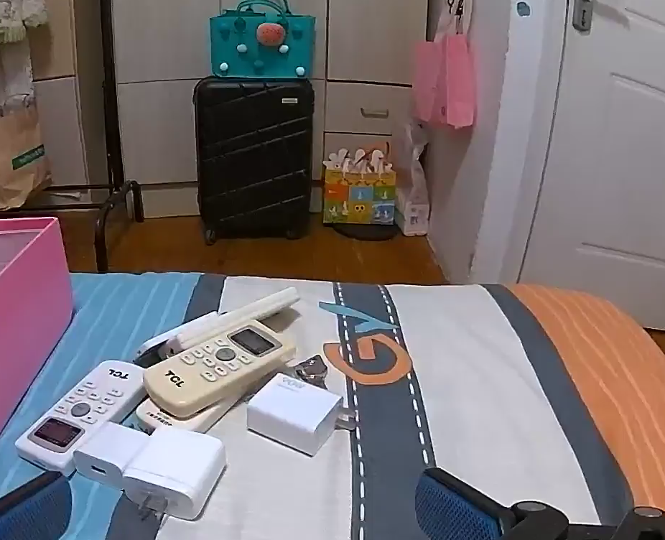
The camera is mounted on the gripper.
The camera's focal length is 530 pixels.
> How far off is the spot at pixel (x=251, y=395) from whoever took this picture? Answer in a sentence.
That's 42 centimetres.
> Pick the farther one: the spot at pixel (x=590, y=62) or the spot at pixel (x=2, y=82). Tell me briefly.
Probably the spot at pixel (x=2, y=82).
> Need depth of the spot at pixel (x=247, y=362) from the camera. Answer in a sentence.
That's 42 centimetres.
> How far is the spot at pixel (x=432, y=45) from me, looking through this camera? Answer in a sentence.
It's roughly 152 centimetres from the lens.
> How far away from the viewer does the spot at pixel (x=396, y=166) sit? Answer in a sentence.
It's 190 centimetres away.
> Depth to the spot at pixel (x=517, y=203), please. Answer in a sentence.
The spot at pixel (x=517, y=203) sits about 137 centimetres away.
